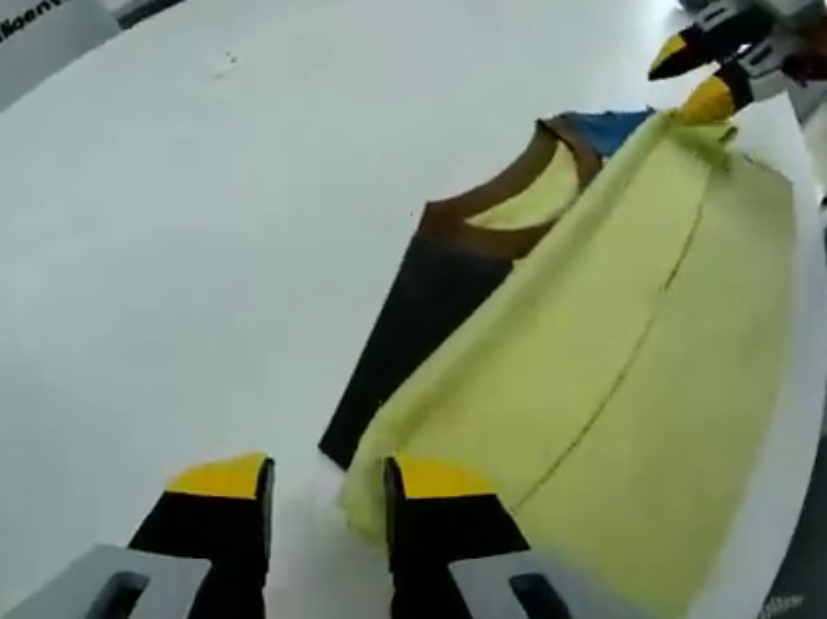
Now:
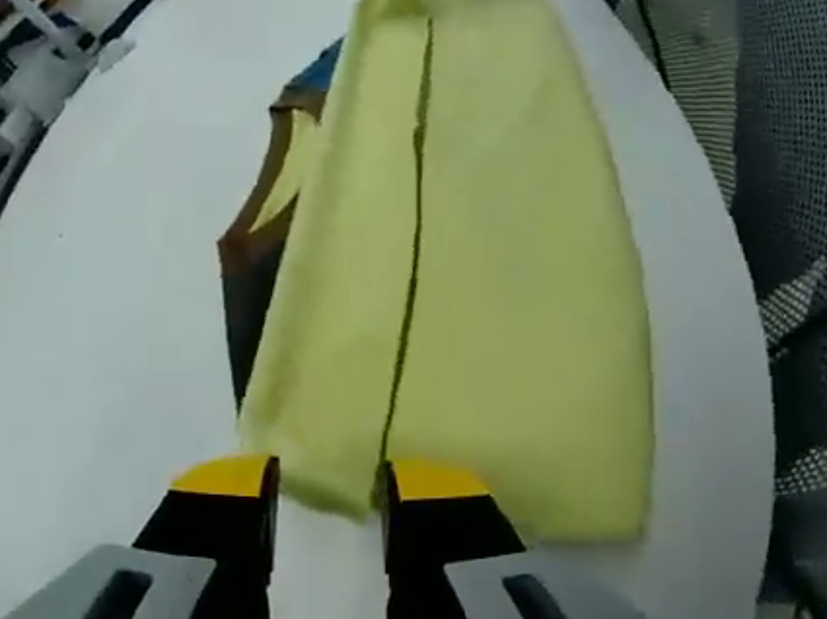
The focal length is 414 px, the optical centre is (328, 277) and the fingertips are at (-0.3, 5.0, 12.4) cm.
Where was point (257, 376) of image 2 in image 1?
[419, 382]
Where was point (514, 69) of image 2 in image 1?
[751, 281]
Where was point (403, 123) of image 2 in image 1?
[657, 258]
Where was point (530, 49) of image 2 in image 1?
[768, 274]
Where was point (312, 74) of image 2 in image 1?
[589, 124]
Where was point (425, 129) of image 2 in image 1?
[673, 278]
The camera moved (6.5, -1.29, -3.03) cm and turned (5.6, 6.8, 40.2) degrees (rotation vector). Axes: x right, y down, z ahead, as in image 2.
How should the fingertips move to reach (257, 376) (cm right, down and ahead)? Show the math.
Match in image 1: (419, 382)
Lens distortion: small
With the camera's turn undone = (419, 382) rotated by (-5.6, -6.8, -40.2) degrees = (433, 352)
Shift in x = 433 − 257 = 176 px
Pixels from centre = 433 − 328 = 105 px
Depth = (focal length × move right − pixels from centre × move ahead) / shift = (414 × 6.5 − 105 × (-3.03)) / 176 = (2691 − (-318.15)) / 176 = 3009.15 / 176 = 17.1 cm
Right of the camera = (x − centre x) × depth / focal length = (257 − 328) × 17.1 / 414 = -2.9 cm
Down from the camera = (y − centre y) × depth / focal length = (376 − 277) × 17.1 / 414 = 4.1 cm
Offset = (right, down, depth) − fingertips = (-2.9, 4.1, 17.1) − (-0.3, 5.0, 12.4) = (-2.6, -0.9, 4.7) cm
Between the fingers? no
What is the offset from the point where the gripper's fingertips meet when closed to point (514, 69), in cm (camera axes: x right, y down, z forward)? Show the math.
Match in image 1: (751, 281)
Lens distortion: too large to triangulate
Estimated depth ≈ 20.1 cm
Right of the camera ≈ 10.9 cm
Down from the camera ≈ -12.1 cm
Offset = (right, down, depth) − fingertips = (10.9, -12.1, 20.1) − (-0.3, 5.0, 12.4) = (11.2, -17.1, 7.7) cm
Between the fingers? no
